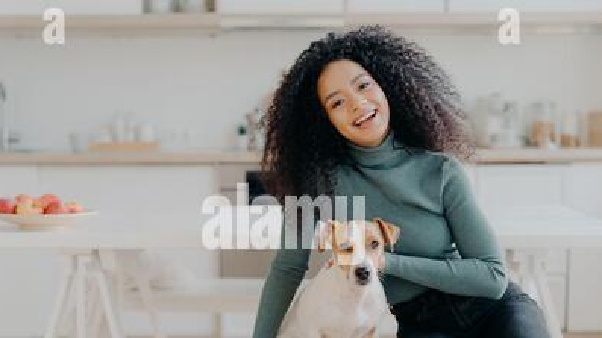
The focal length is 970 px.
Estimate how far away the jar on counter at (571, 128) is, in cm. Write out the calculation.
Opposite edges: (570, 110), (570, 147)
True span ~ 17.6 cm
Span in the image = 147 - 110 = 37 px
Distance from the camera = focal length * true span / span in the image = 970 * 17.6 / 37 = 461.4 cm
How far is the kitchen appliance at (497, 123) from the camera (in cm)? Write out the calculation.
Opposite edges: (497, 93), (497, 147)
True span ~ 25.6 cm
Span in the image = 147 - 93 = 54 px
Distance from the camera = focal length * true span / span in the image = 970 * 25.6 / 54 = 459.9 cm
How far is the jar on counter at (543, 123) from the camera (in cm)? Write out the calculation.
Opposite edges: (541, 100), (542, 147)
True span ~ 22.3 cm
Span in the image = sqrt((542 - 541)**2 + (147 - 100)**2) = 47 px
Distance from the camera = focal length * true span / span in the image = 970 * 22.3 / 47 = 460.2 cm
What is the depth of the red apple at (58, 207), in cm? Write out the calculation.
Opposite edges: (43, 209), (67, 207)
True span ~ 6.5 cm
Span in the image = sqrt((67 - 43)**2 + (209 - 207)**2) = 24 px
Distance from the camera = focal length * true span / span in the image = 970 * 6.5 / 24 = 262.7 cm
